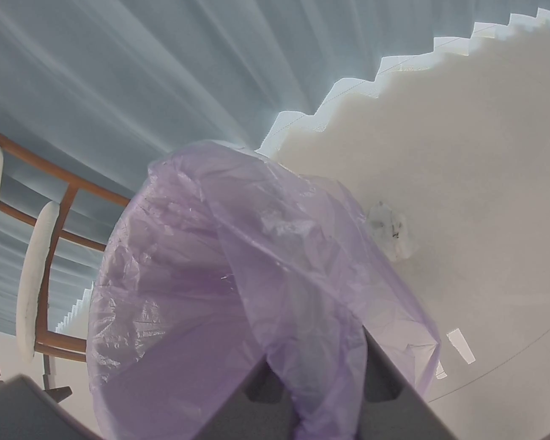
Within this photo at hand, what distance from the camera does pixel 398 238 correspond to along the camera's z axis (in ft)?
1.085

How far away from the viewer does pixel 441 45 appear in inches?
18.01

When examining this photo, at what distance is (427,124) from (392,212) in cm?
30.4

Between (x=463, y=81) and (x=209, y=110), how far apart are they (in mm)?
709

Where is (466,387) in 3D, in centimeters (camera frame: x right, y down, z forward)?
(30.6, 30.3, 22.6)

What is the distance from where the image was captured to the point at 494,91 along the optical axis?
12.85 inches

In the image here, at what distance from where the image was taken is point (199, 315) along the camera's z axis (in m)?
0.200

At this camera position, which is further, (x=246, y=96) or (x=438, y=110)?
(x=246, y=96)

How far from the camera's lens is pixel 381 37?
44.8cm

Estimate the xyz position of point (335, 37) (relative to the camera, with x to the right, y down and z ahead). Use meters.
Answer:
(0.136, -0.484, 0.450)

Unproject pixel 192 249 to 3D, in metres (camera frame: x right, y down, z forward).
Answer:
(-0.073, 0.026, 0.192)

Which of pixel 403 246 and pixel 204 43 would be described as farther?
pixel 204 43

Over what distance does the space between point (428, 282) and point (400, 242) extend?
10.1 cm

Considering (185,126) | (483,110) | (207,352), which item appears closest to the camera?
(207,352)

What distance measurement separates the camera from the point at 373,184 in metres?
0.454

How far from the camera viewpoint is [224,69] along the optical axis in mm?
479

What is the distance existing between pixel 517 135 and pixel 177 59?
0.785 meters

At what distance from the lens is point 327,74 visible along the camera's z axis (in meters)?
0.553

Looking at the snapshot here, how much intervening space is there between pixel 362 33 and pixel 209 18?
37.0cm

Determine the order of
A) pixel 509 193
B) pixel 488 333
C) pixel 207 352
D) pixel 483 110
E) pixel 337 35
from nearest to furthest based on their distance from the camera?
pixel 207 352, pixel 488 333, pixel 509 193, pixel 483 110, pixel 337 35

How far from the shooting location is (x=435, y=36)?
41.9cm

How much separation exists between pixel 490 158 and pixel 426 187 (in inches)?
6.63

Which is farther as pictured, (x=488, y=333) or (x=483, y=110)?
(x=483, y=110)
